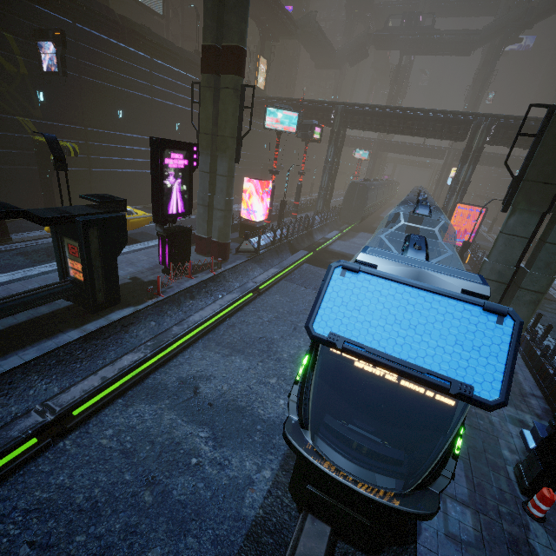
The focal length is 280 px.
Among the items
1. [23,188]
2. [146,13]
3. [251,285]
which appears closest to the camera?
[251,285]

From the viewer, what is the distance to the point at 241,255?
1773cm

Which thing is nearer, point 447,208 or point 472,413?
point 472,413

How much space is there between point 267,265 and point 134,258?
8033 millimetres

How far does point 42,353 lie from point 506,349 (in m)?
10.7

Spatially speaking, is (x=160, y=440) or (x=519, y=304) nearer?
(x=160, y=440)

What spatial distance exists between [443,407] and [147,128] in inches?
1145

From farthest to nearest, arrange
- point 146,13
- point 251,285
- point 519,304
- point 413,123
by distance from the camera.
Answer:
point 146,13 > point 413,123 > point 251,285 > point 519,304

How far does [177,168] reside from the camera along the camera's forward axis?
12070 millimetres

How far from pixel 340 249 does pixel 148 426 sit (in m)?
22.2

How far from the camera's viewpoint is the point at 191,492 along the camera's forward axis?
629 cm

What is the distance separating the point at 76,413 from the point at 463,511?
30.8 feet

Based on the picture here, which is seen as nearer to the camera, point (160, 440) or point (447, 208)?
point (160, 440)

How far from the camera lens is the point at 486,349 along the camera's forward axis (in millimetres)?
3553

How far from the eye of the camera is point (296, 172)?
5334cm

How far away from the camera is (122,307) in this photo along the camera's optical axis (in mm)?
10602

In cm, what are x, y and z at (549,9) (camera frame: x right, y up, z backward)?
(4312, 4257, -4416)

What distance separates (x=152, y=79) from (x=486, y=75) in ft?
192

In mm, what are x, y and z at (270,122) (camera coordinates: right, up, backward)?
(-552, 11648, -20766)

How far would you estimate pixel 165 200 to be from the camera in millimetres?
12000

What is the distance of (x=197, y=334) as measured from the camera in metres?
11.2

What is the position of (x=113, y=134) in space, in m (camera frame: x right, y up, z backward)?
(-13.03, 11.38, -22.00)

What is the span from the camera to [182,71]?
25891 millimetres
